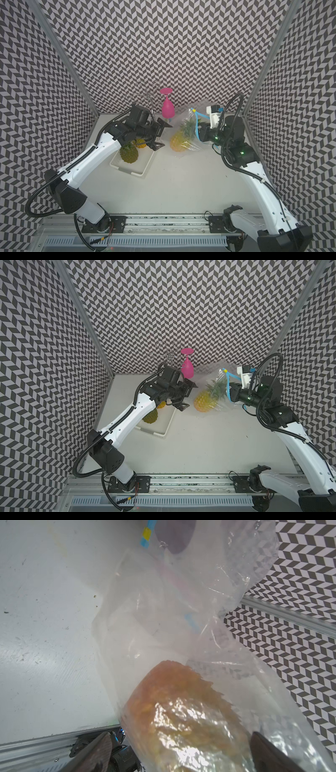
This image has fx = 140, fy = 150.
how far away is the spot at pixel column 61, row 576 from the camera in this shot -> About 0.227 meters from the camera.
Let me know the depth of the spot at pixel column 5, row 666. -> Close to 0.227 meters.
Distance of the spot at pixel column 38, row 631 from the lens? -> It's 0.237 meters away.
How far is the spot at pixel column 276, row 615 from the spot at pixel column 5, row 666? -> That's roughly 0.849 meters.
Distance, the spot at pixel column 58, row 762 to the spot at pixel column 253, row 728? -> 0.516 meters
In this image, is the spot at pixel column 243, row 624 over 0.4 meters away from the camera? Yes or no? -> Yes.
